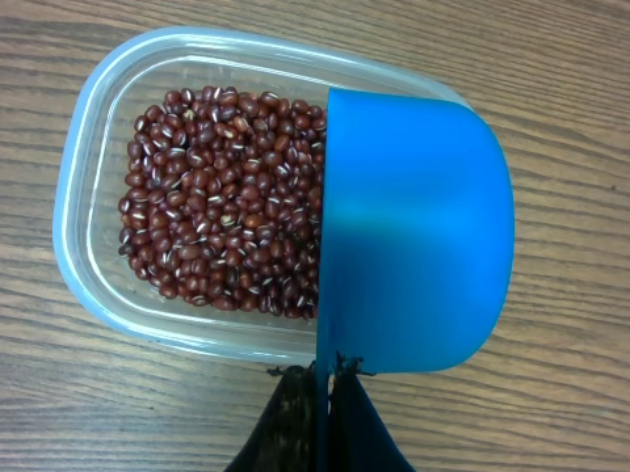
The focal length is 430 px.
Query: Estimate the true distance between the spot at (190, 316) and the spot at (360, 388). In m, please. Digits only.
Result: 0.095
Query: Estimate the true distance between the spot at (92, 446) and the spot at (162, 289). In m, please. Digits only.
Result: 0.103
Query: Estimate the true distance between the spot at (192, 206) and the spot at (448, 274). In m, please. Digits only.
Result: 0.111
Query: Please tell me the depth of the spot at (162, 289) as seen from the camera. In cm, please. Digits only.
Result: 17.4
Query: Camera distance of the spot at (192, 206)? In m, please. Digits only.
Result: 0.171
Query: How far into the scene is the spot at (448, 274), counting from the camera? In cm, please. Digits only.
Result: 9.5
